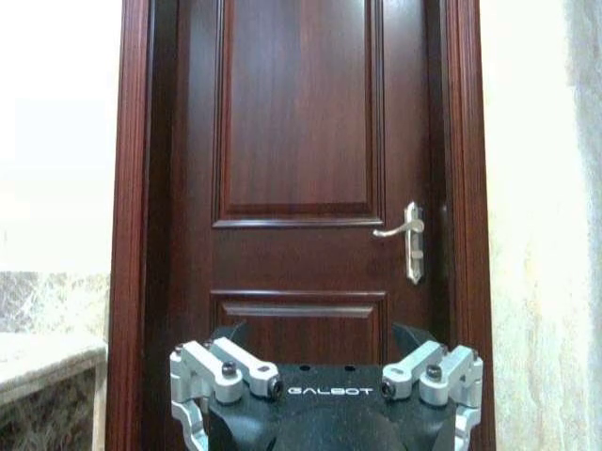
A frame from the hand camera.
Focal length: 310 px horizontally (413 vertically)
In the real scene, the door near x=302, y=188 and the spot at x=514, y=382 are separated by 553mm, point to point.
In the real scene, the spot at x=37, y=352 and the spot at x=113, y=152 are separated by 356mm, point to point.
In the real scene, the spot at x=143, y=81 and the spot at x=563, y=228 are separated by 955mm, point to point.
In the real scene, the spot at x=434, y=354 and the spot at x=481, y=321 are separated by 555mm, point to point.
